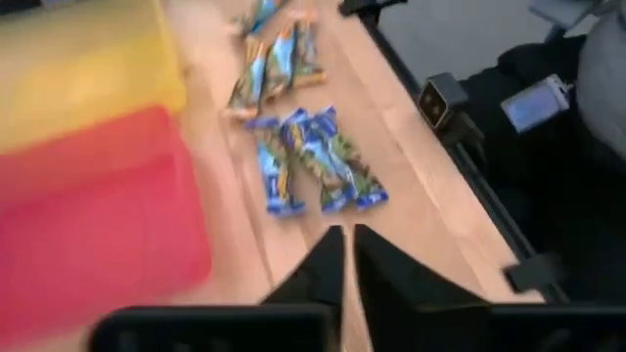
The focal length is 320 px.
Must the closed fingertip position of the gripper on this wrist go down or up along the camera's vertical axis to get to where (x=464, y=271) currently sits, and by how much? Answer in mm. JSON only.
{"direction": "down", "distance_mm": 71}

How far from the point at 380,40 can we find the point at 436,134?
0.589 ft

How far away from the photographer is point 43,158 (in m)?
0.330

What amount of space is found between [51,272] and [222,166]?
0.209m

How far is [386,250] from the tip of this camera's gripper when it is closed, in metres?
0.028

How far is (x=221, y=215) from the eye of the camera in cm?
35.3

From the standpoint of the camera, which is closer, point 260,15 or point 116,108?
point 116,108

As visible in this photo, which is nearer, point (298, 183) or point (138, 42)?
point (298, 183)

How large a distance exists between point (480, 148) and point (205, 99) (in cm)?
34.9

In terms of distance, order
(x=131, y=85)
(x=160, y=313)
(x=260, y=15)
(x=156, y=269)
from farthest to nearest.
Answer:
(x=260, y=15) > (x=131, y=85) > (x=156, y=269) > (x=160, y=313)

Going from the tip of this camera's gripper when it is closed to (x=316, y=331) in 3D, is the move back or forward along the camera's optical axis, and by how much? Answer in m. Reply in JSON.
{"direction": "back", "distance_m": 0.075}

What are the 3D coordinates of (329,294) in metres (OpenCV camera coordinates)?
(0.003, 0.022, 0.061)

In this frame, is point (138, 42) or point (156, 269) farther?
point (138, 42)

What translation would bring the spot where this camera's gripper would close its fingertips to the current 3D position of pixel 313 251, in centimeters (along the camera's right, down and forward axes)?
(-1.1, 0.0, -2.6)

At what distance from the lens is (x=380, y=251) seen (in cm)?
8.2

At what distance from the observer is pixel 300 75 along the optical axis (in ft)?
1.406

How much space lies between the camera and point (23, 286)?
32.7 centimetres

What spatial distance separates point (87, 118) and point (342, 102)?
0.308 m

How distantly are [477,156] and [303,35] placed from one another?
29.6cm

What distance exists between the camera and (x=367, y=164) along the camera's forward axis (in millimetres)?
371

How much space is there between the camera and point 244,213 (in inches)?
13.87

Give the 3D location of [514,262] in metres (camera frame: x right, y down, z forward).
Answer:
(0.198, 0.082, 0.311)

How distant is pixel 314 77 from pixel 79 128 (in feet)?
0.937

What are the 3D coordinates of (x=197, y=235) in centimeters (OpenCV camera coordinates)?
(-12.8, 6.0, 34.1)

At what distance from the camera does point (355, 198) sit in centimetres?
33.0

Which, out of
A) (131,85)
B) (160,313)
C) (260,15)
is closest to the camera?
(160,313)

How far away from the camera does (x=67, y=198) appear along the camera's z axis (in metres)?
0.371
